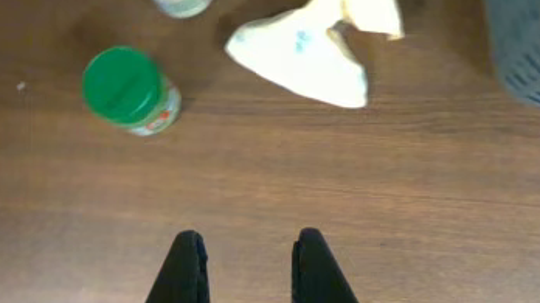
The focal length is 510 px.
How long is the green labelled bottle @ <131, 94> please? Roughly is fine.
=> 4 in.
